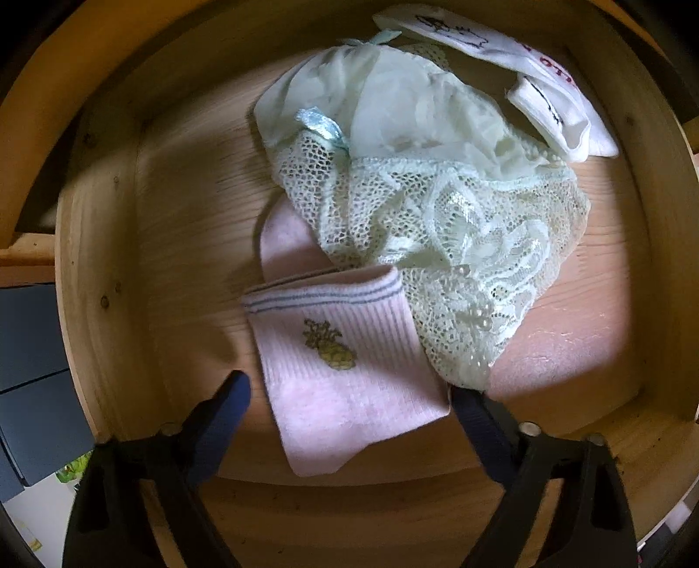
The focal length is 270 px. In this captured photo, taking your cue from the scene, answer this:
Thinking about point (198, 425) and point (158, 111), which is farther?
point (158, 111)

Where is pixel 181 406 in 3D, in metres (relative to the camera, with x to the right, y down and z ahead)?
(-0.124, 0.077, 0.160)

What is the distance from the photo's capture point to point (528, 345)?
4.68 inches

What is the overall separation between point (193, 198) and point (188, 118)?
0.062 meters

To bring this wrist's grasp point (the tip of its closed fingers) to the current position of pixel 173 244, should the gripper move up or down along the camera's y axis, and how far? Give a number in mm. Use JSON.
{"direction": "up", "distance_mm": 72}

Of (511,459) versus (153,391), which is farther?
(153,391)

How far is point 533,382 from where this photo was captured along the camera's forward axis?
12.1 centimetres

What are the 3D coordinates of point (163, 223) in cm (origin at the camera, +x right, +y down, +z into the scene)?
(-12.3, -5.2, 14.1)

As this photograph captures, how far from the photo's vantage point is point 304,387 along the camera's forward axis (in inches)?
4.72

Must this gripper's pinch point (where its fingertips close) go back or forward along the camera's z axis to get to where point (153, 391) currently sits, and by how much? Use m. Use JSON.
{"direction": "forward", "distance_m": 0.023}

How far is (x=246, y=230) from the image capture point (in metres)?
0.132

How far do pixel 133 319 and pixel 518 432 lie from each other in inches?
9.01

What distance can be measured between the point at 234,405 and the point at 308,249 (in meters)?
0.075

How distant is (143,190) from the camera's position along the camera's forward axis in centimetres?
13.9

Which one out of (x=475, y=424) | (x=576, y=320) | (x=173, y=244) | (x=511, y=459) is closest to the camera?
(x=511, y=459)

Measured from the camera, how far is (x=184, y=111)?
0.402 feet

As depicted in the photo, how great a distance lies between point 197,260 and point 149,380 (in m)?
0.103

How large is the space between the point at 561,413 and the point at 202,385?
0.769ft

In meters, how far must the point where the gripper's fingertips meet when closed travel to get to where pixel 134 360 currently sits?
0.157

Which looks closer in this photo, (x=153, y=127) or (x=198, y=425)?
(x=198, y=425)

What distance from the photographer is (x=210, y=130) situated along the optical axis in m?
0.125

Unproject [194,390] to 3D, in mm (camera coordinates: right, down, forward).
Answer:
(-106, 61, 155)

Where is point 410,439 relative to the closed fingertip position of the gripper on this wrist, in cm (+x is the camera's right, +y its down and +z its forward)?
(3.5, 4.4, 0.5)

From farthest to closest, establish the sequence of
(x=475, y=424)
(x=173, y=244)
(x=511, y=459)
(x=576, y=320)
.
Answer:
(x=173, y=244)
(x=576, y=320)
(x=475, y=424)
(x=511, y=459)

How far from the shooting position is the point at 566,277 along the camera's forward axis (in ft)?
0.358

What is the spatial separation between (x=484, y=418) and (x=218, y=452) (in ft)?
0.303

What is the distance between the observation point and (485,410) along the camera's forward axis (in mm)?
79
